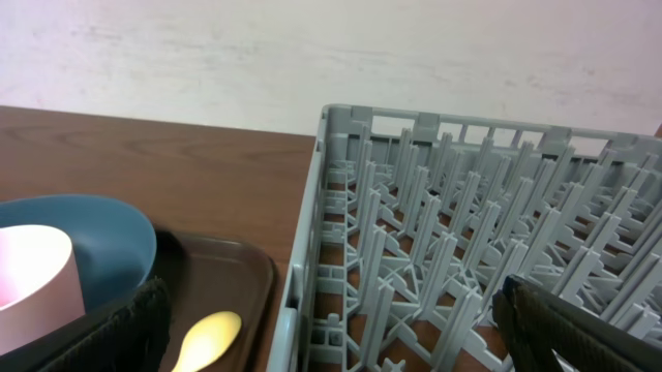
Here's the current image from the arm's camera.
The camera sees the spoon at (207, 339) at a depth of 25.1 centimeters.
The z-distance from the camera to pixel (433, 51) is 51.8 centimeters.
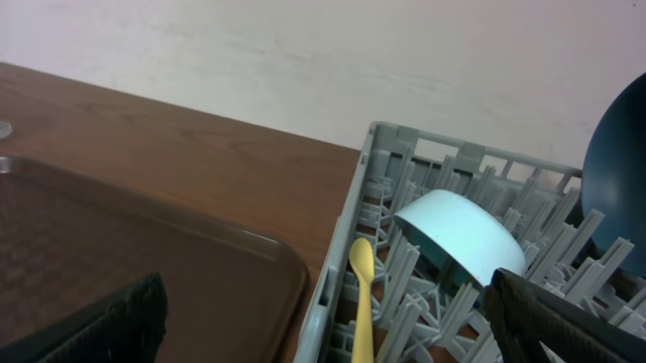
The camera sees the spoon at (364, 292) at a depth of 28.5 centimeters.
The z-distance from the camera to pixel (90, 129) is 51.0 centimeters.
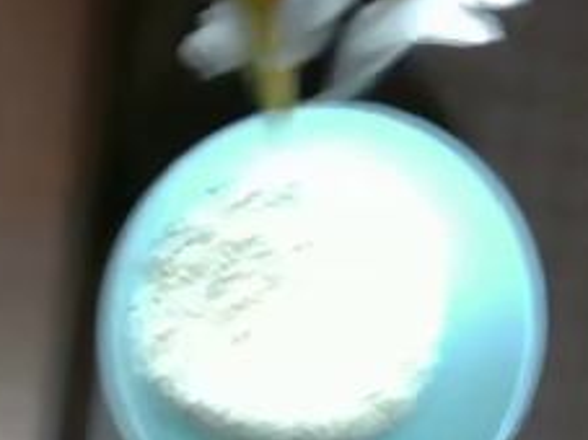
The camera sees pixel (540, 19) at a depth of 29.1 centimeters.
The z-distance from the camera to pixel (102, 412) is 25.9 centimeters.
